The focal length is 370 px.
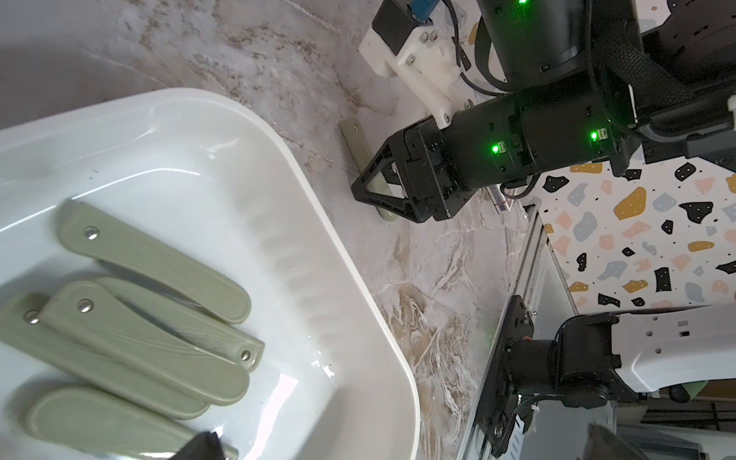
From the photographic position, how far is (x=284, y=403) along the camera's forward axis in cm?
25.0

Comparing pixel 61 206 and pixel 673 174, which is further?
pixel 673 174

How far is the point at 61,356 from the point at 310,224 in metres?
0.123

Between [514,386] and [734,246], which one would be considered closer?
[514,386]

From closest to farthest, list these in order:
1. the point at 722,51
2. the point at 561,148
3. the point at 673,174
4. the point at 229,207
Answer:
the point at 722,51, the point at 561,148, the point at 229,207, the point at 673,174

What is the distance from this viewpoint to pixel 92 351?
17.8 centimetres

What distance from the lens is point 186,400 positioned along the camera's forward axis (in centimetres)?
20.2

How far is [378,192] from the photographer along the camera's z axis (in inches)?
12.58

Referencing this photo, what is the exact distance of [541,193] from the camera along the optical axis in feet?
2.113

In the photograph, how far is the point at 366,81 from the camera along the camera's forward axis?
0.379 meters

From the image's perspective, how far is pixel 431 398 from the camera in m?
0.360

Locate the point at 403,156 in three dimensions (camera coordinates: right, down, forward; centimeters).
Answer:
(2.7, -4.8, 26.3)

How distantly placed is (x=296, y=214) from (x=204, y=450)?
5.70 inches

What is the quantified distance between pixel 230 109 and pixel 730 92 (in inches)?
9.31

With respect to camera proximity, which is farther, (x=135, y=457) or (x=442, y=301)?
(x=442, y=301)

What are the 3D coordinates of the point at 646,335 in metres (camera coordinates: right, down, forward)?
(0.291, 0.103, 0.355)

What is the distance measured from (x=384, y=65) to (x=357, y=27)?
14.2cm

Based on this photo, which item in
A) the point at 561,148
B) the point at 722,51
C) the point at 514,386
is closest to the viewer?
the point at 722,51

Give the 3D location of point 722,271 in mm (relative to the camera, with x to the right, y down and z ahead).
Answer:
(598, 66, 563)

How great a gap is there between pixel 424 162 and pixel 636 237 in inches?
22.02

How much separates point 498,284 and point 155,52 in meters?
0.448

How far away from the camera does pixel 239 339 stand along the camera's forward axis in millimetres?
227

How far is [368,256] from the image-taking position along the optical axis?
0.335 meters
